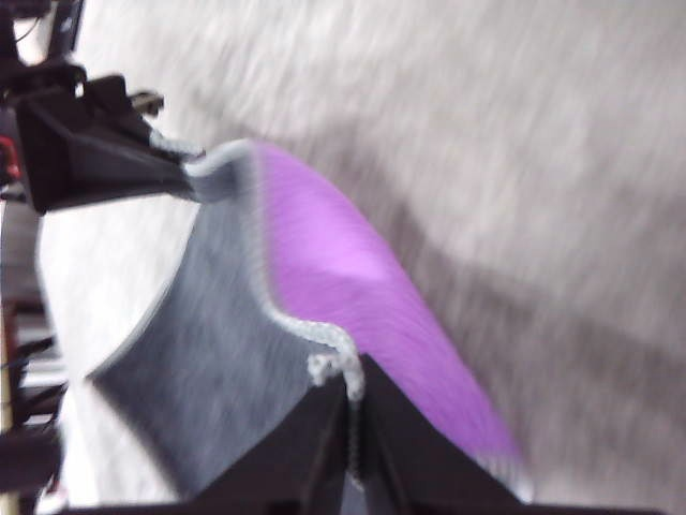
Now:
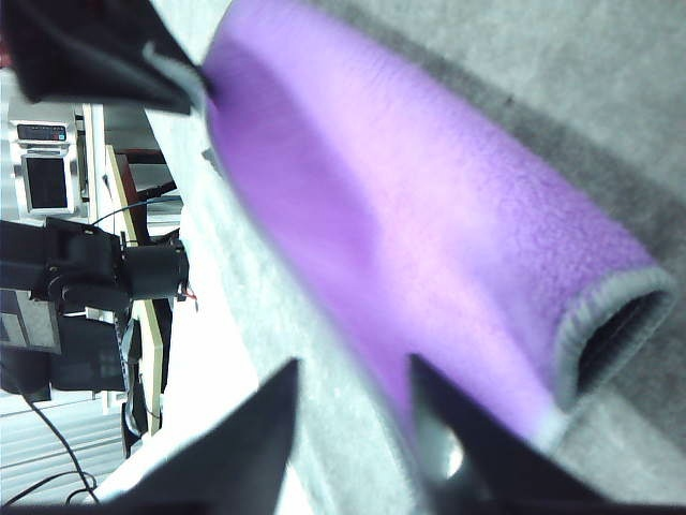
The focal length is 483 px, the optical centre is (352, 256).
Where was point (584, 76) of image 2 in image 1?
hidden
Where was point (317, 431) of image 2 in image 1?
out of view
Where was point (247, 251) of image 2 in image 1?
[126, 460]
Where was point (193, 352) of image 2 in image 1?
out of view
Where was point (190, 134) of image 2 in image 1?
[85, 322]
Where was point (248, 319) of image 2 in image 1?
out of view
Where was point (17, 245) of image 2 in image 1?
out of view
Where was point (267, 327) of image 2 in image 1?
out of view
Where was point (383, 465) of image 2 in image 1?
out of view
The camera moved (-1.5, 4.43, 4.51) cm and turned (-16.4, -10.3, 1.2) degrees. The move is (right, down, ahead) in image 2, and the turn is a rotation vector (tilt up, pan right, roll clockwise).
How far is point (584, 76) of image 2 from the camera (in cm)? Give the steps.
Match in image 1: hidden, so can't triangulate
Estimated depth ≈ 12.0 cm
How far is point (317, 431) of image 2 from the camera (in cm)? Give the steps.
Match in image 1: out of view, so can't triangulate
Estimated depth ≈ 27.2 cm
